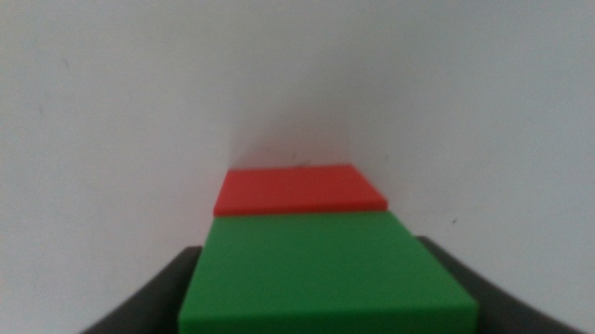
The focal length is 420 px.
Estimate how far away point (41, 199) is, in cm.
15.6
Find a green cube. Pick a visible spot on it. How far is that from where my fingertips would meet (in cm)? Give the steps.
Where the fingertips would meet: pixel (315, 270), depth: about 11.9 cm
Green cube: pixel (317, 273), depth: about 9.0 cm
Ahead = object depth - fingertip depth = 9.0 - 11.9 = -2.9 cm
Right of the fingertips: about 0.0 cm
Down from the fingertips: about -0.6 cm
Total distance = sqrt(ahead^2 + right^2 + down^2) = sqrt((-2.9)^2 + 0.0^2 + (-0.6)^2) = 3.0 cm
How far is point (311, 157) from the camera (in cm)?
16.1
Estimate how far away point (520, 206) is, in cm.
17.2
